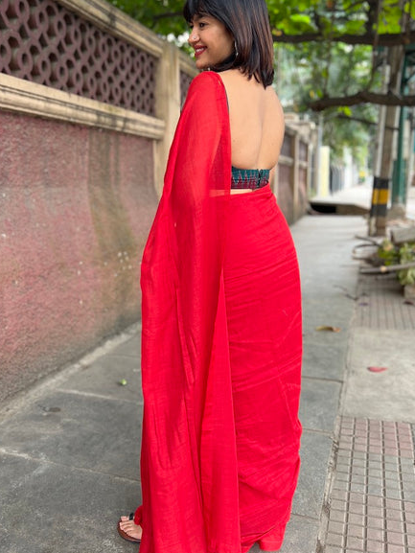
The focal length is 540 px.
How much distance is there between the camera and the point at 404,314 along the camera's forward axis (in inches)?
190

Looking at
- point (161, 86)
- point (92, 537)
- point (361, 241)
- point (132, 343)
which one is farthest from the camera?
point (361, 241)

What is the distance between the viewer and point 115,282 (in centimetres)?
400

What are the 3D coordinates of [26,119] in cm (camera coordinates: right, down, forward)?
(-103, -90, 302)

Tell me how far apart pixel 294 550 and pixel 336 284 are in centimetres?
452

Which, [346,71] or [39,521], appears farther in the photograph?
[346,71]

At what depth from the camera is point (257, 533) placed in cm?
177

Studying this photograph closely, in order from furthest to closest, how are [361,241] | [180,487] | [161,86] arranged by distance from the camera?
[361,241]
[161,86]
[180,487]

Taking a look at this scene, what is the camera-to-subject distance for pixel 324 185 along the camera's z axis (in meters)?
26.2

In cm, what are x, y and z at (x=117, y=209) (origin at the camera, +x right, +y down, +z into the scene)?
(-69, -52, 411)

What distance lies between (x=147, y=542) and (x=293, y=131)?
1230 cm

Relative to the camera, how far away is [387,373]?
344 cm

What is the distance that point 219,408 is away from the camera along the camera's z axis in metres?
1.59

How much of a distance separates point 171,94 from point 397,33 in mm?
2638

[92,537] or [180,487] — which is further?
[92,537]

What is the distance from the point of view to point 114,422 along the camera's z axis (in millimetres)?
2717

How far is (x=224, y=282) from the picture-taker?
1.61 m

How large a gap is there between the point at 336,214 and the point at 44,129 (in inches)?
548

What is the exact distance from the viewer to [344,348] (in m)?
3.93

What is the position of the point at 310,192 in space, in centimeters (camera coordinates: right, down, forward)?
(360, -297, 1891)

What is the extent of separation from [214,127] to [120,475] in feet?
4.90

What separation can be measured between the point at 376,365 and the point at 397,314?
4.54ft

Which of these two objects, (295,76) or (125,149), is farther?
(295,76)
